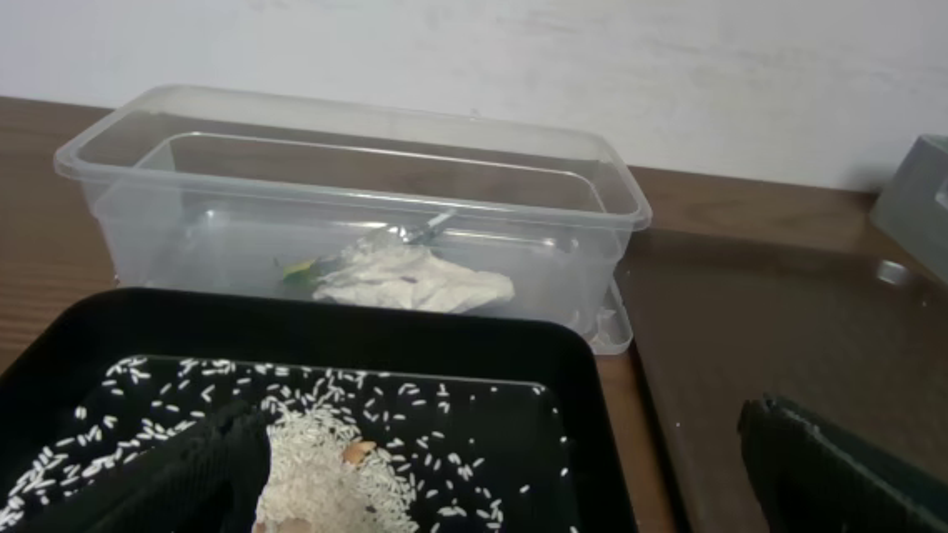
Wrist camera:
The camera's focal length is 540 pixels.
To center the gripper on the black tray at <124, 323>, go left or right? left
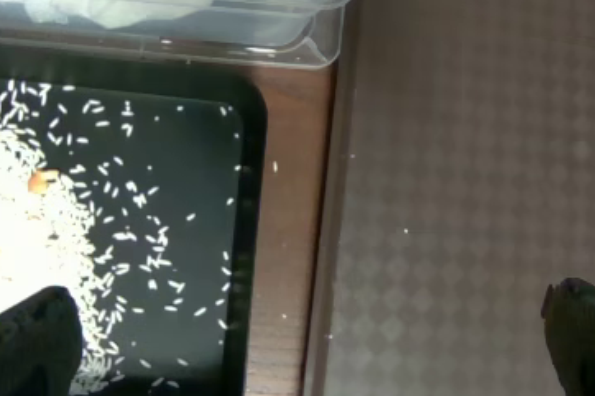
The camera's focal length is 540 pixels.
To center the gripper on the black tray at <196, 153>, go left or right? left
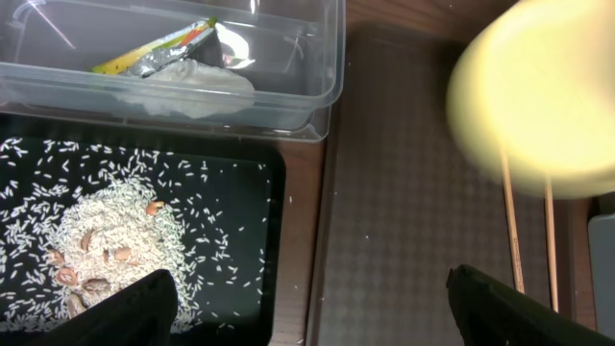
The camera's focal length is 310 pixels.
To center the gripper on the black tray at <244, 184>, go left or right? left
